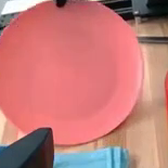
Operator: What's the distance from my viewpoint to pixel column 73, row 95? (Unit: cm)
Robot: 59
Operator: Could you work out the distance between pixel column 107, row 163 and pixel column 38, row 39? (Unit: cm)
Robot: 24
Operator: nearer the camera? pixel column 38, row 39 or pixel column 162, row 146
Robot: pixel column 162, row 146
Operator: Depth to pixel column 144, row 138, please. (Unit: cm)
Robot: 53
Operator: So how far away from us is pixel column 107, row 163 in this picture? (Unit: cm)
Robot: 50
